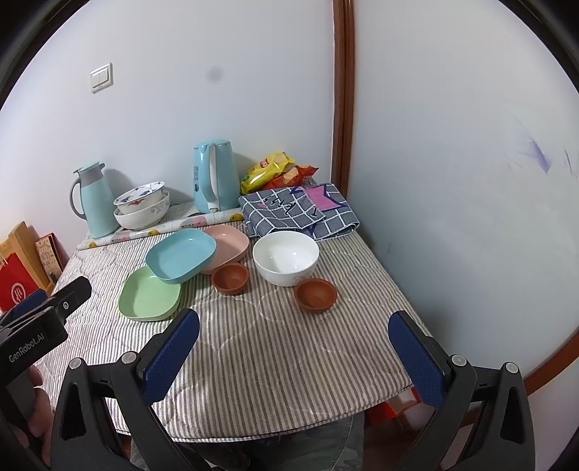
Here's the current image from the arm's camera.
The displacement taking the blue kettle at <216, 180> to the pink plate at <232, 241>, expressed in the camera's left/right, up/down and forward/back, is 2 inches right, 6 inches down and 1 inch back.
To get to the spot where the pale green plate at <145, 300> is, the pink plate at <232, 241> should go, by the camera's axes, 6 inches left, 5 inches down and 6 inches back.
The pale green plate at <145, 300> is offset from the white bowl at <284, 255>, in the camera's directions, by 11 inches left, 3 inches down and 3 inches back.
